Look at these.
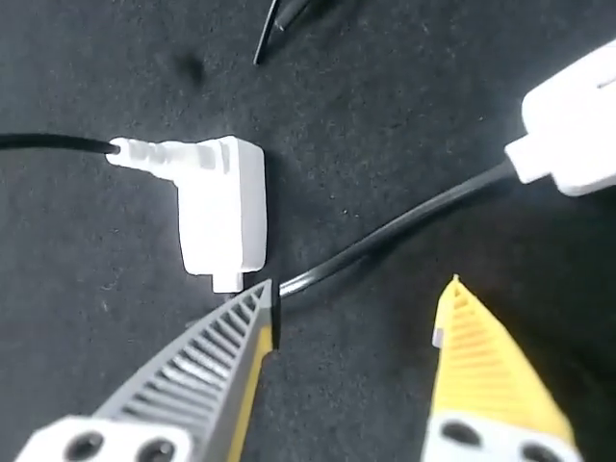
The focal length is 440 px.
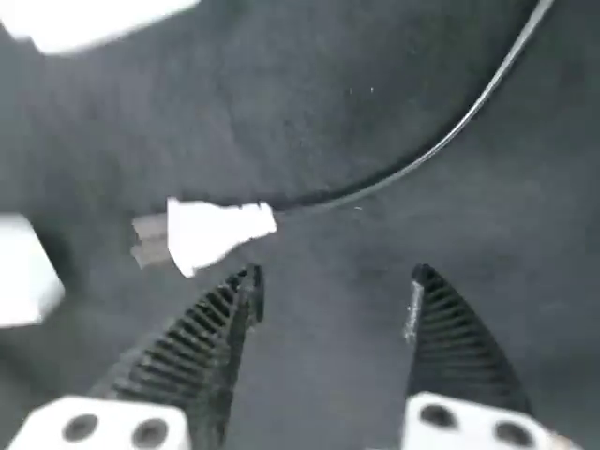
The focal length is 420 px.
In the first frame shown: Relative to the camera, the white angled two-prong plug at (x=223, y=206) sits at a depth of 15.4 centimeters.
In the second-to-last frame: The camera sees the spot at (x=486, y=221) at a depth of 12.8 centimeters.
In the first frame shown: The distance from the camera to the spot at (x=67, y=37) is 24.3 centimeters.
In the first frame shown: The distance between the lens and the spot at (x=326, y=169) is 15.5 centimeters.
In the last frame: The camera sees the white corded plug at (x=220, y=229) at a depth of 17.0 centimeters.
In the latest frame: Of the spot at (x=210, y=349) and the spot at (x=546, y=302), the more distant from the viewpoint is the spot at (x=546, y=302).
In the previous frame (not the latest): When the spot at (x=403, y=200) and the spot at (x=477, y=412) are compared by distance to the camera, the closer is the spot at (x=477, y=412).
